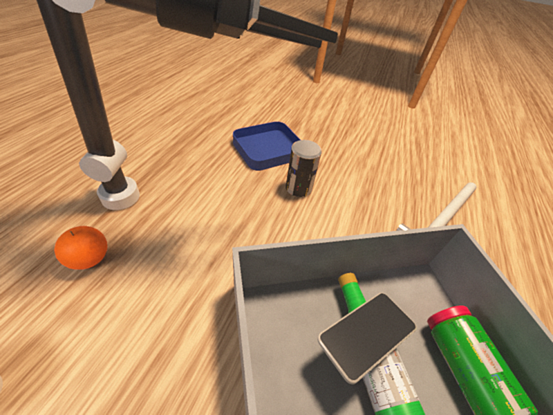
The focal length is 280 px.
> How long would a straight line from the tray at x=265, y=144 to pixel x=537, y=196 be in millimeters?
753 millimeters
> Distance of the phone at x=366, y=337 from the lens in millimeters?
386 millimeters
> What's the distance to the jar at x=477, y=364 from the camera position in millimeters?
383 millimeters
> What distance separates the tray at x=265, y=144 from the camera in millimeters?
798 millimeters
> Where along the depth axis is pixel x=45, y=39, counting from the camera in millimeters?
1170 millimeters
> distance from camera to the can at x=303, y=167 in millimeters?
599 millimeters
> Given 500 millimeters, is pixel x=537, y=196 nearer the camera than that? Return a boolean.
false
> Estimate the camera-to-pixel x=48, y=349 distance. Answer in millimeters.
407 millimeters
